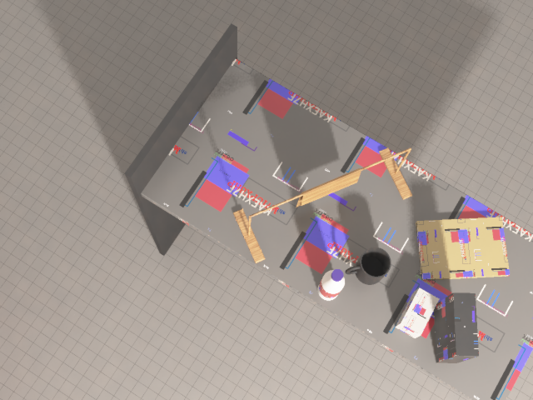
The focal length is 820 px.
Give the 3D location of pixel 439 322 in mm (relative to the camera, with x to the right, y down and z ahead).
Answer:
(472, 334, 2254)

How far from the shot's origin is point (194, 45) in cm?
343.2

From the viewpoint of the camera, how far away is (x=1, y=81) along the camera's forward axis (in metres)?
3.361

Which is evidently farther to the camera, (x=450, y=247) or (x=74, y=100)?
(x=74, y=100)

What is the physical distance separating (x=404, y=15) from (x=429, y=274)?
5.052 feet

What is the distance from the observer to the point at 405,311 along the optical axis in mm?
2274

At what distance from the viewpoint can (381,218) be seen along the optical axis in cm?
238.9

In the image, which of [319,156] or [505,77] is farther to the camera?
[505,77]

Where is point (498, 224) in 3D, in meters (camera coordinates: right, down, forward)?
(0.669, 0.071, 2.379)

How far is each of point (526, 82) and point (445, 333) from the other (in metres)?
1.627

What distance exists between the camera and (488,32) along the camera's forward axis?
349.2cm

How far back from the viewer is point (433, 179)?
95.53 inches

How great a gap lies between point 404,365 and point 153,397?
37.12 inches

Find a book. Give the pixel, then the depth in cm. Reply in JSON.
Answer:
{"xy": [462, 248], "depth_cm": 235.6}

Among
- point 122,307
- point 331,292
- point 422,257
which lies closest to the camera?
point 331,292

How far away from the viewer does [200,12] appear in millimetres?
3473

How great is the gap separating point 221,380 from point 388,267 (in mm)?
1070

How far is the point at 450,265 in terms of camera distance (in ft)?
7.681
